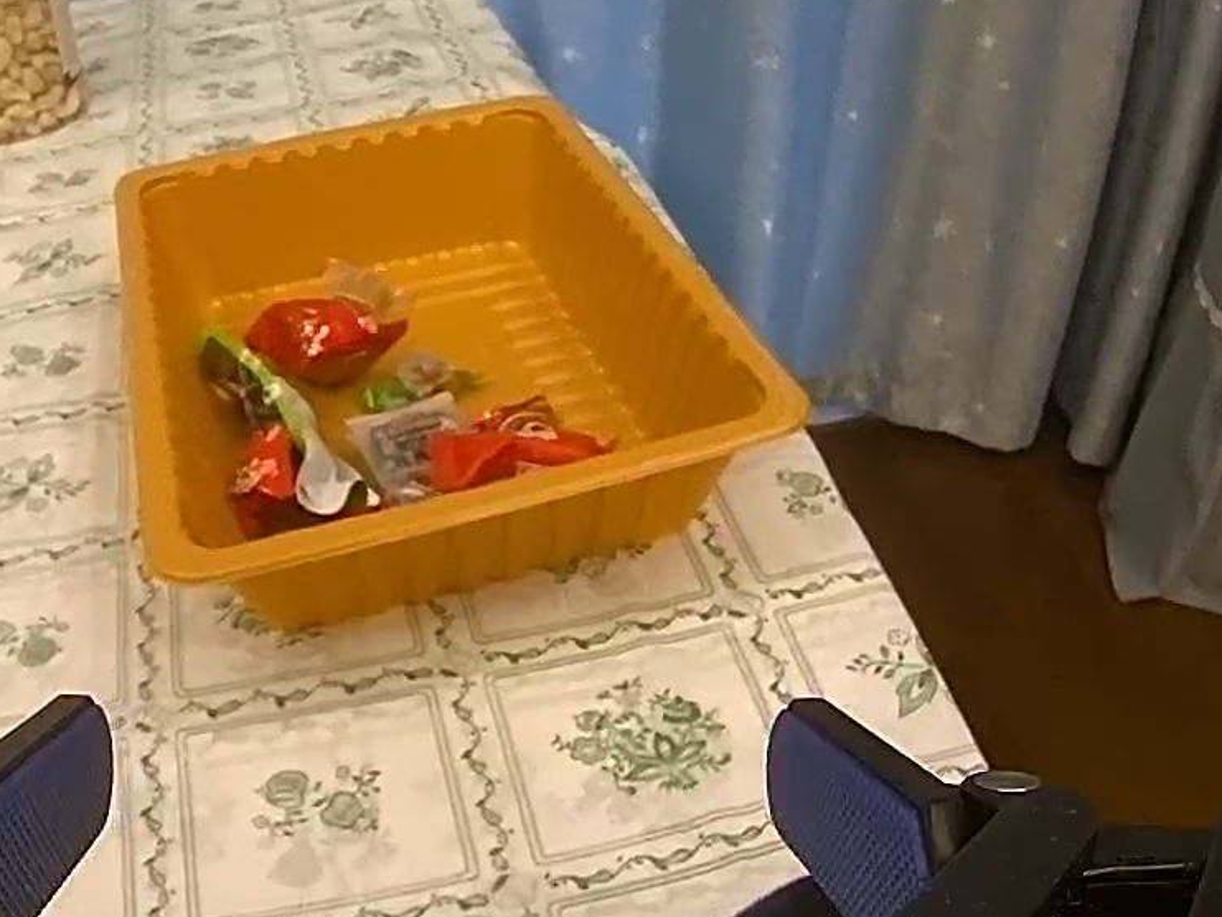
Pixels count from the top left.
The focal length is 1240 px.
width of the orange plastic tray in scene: 211 millimeters.
